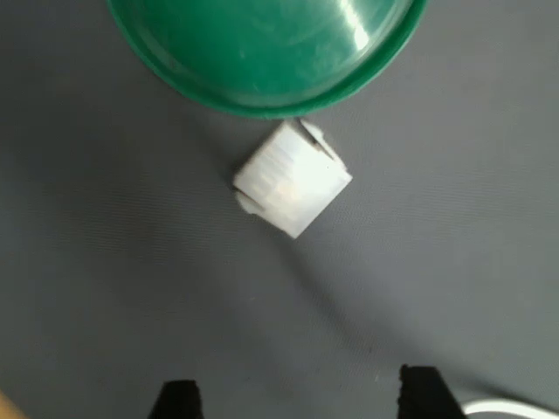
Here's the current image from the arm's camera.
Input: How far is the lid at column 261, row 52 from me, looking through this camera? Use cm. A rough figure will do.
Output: around 14 cm
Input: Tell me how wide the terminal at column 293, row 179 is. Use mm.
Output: around 29 mm
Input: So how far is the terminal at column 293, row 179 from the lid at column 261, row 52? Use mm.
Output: around 36 mm
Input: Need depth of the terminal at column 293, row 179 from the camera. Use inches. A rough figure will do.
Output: around 6 in
